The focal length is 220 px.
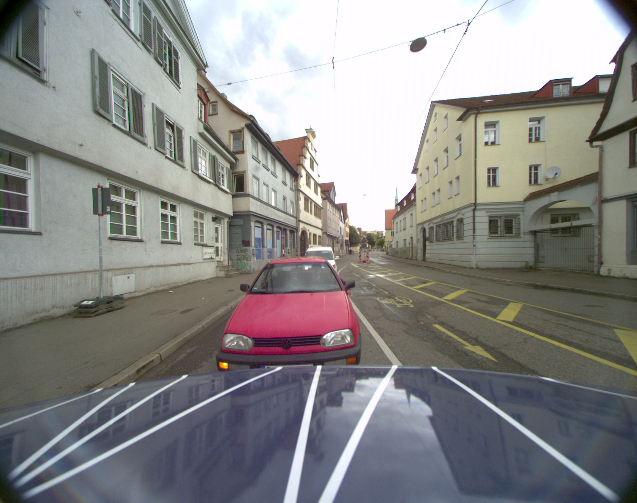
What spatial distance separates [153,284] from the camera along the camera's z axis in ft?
24.8

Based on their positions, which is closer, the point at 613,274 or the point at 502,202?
the point at 613,274

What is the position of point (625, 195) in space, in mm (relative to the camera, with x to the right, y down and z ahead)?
(13228, -2545, 9683)

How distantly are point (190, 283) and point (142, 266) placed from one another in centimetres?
258

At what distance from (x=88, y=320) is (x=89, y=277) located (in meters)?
1.36

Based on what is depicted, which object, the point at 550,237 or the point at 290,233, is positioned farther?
the point at 290,233

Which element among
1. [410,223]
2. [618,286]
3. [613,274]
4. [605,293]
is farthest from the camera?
[410,223]

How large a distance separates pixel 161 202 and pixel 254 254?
267 inches

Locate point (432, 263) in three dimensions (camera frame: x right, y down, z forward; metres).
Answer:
(11.10, 0.93, 22.04)

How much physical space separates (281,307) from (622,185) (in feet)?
51.7

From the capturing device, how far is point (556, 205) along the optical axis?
1467 cm

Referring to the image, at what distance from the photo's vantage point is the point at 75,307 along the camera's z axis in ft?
16.9

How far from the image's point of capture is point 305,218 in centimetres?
2621

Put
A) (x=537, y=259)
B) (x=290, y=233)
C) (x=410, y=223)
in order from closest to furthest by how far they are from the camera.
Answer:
(x=537, y=259) → (x=290, y=233) → (x=410, y=223)

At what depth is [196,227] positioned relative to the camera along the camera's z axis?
1053 cm

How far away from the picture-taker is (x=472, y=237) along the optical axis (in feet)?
51.3

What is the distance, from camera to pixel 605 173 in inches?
409

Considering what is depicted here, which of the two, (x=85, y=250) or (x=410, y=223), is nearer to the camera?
(x=85, y=250)

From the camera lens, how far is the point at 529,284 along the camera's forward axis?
10167mm

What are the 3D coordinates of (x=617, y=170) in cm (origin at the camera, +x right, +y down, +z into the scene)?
(1321, -371, 992)

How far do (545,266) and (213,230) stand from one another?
830 inches

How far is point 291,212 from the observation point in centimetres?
2227

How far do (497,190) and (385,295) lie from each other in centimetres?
1339
